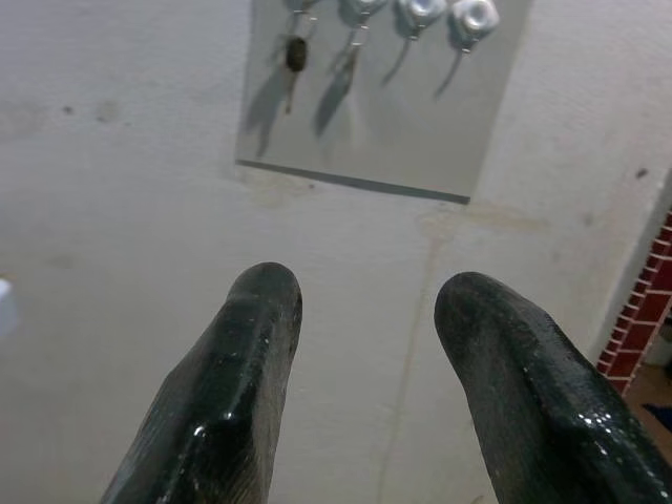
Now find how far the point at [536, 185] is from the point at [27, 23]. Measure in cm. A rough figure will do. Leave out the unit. 57
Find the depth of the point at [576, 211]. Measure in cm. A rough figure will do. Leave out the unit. 55
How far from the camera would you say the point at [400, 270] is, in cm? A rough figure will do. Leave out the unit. 55
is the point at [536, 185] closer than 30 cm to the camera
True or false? false
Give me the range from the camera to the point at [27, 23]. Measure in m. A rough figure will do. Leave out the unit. 0.41
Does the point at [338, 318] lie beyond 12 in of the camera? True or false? true
